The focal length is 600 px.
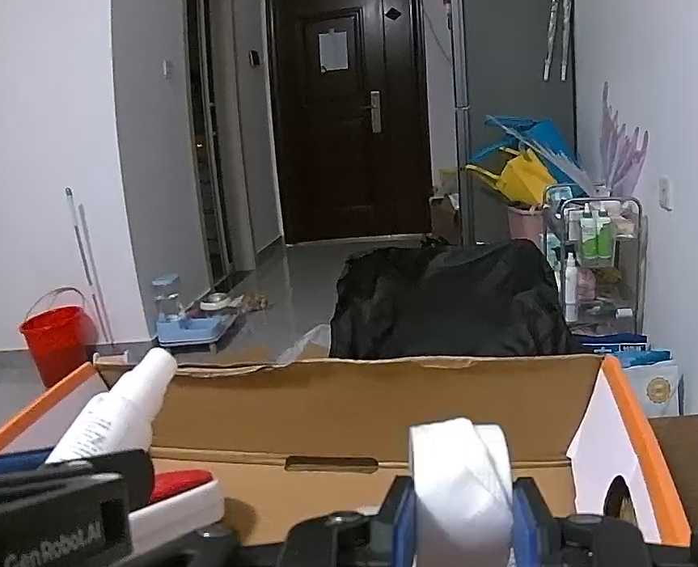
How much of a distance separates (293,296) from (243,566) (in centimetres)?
331.1

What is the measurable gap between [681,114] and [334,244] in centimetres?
335.8

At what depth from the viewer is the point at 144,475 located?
17.5 cm

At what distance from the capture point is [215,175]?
3.702m

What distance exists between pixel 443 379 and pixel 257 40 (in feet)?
14.565

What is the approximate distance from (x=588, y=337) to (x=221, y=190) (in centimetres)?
275.7

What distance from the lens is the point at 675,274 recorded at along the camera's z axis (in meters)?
1.410

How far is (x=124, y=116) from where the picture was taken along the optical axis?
252.6cm

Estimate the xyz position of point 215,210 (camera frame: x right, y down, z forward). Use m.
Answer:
(-0.832, -0.454, 3.661)

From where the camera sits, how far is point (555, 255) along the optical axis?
1.852 metres

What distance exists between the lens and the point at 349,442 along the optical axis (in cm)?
35.1

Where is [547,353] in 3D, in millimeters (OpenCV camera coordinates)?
(421, 146, 1227)

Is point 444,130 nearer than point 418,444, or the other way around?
point 418,444

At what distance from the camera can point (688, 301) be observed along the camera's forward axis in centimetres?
132.8

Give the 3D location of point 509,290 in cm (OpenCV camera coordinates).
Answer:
(35.2, 1.4, 129.9)

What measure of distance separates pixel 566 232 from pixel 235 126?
2727mm

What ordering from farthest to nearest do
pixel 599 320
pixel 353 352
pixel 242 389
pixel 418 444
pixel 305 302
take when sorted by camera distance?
pixel 305 302, pixel 599 320, pixel 353 352, pixel 242 389, pixel 418 444

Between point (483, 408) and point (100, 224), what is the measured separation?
100.98 inches

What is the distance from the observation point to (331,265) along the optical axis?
3963 millimetres

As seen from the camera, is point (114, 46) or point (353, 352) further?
point (114, 46)

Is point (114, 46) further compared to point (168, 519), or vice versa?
point (114, 46)

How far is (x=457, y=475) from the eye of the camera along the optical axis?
13.5 cm

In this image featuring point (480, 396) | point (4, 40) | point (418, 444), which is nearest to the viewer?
point (418, 444)
